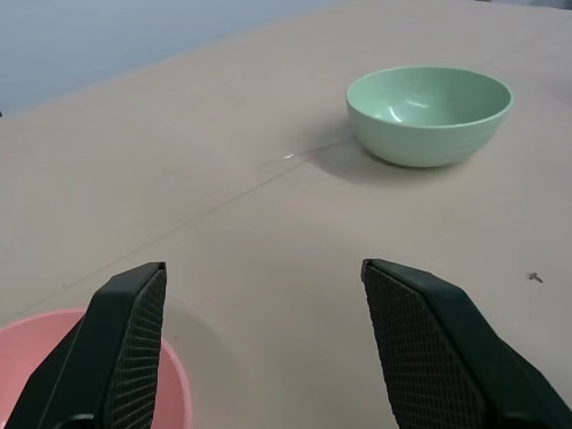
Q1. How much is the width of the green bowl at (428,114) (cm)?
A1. About 11.4 centimetres.

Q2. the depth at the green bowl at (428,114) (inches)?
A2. 16.8 inches, roughly.

